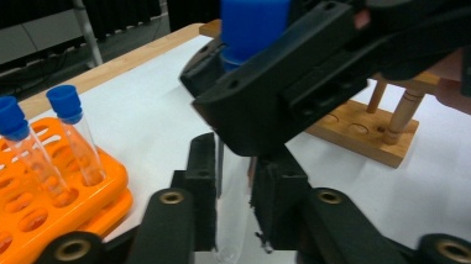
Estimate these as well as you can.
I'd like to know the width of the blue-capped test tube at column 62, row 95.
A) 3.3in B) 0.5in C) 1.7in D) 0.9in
B)
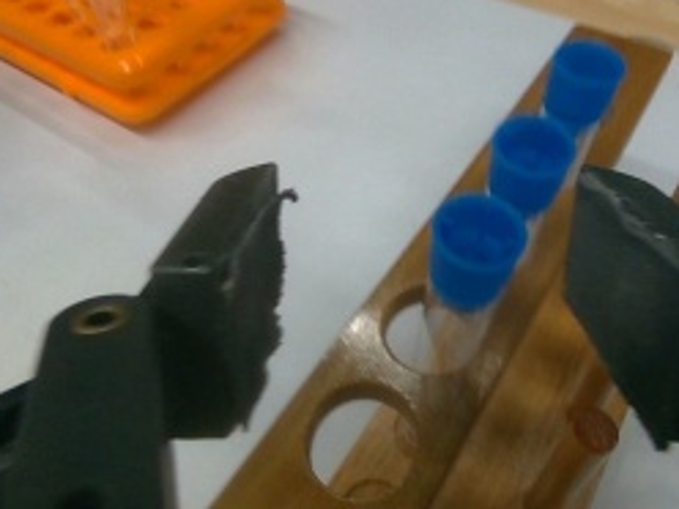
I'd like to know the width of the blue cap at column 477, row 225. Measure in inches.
0.6in
